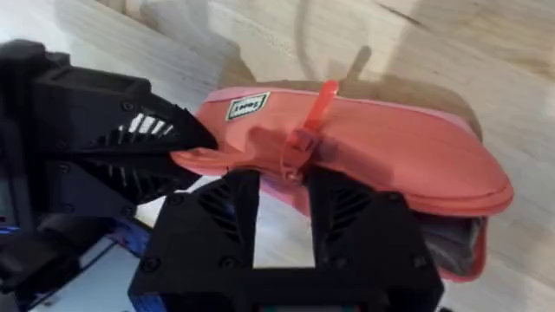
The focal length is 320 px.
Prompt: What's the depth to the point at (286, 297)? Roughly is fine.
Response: Estimated at 9 centimeters.

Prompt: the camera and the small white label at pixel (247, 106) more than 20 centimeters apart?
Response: yes

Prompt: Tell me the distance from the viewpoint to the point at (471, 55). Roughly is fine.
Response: 20 centimeters from the camera.

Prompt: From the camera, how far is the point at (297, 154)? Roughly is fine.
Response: That's 20 centimeters.

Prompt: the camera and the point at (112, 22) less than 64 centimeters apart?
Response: yes

